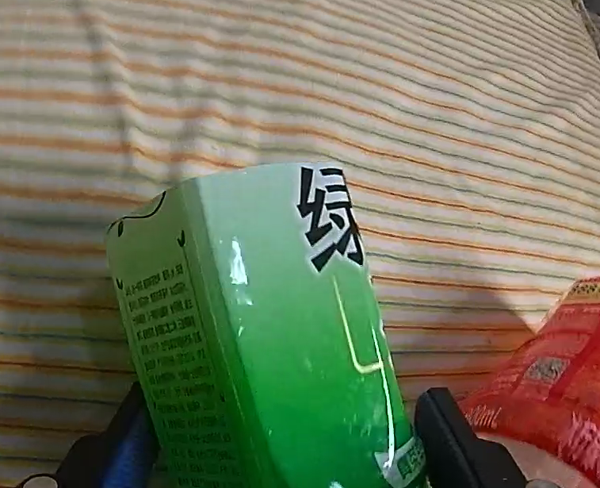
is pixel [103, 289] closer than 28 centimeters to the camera yes
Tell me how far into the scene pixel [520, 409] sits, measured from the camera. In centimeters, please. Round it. approx. 13 centimeters
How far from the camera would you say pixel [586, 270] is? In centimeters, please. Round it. approx. 23 centimeters
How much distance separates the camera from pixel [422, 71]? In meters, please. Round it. approx. 0.22 meters
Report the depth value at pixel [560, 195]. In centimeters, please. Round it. approx. 24 centimeters
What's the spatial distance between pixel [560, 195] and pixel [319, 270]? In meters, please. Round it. approx. 0.21 meters
